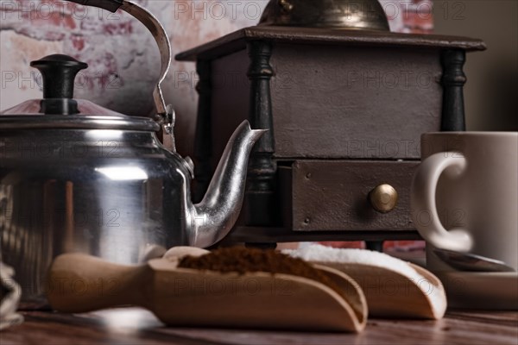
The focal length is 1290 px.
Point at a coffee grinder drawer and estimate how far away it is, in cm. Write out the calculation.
Location: (346, 194)
Opposite edges: (282, 196), (408, 194)
Size in pixels = √((408 − 282)² + (196 − 194)²) = 126 px
Actual size ≈ 8.5 cm
Distance = focal length × actual size ÷ size in pixels = 1290 × 8.5 ÷ 126 = 87.0 cm
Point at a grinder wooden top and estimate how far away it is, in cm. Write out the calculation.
Location: (325, 39)
Opposite edges: (175, 57), (481, 41)
Size in pixels = √((481 − 175)² + (57 − 41)²) = 306 px
Actual size ≈ 21.4 cm
Distance = focal length × actual size ÷ size in pixels = 1290 × 21.4 ÷ 306 = 90.2 cm
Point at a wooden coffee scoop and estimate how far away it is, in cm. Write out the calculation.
Location: (208, 295)
Opposite edges: (50, 282), (366, 308)
Size in pixels = √((366 − 50)² + (308 − 282)²) = 317 px
Actual size ≈ 14.0 cm
Distance = focal length × actual size ÷ size in pixels = 1290 × 14.0 ÷ 317 = 57.0 cm
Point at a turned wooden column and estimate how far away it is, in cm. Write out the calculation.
Location: (266, 144)
Opposite edges: (261, 40), (262, 225)
Size in pixels = √((262 − 261)² + (225 − 40)²) = 185 px
Actual size ≈ 12.6 cm
Distance = focal length × actual size ÷ size in pixels = 1290 × 12.6 ÷ 185 = 87.9 cm
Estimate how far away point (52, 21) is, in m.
0.98
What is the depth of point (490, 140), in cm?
62.2
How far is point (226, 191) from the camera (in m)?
0.73
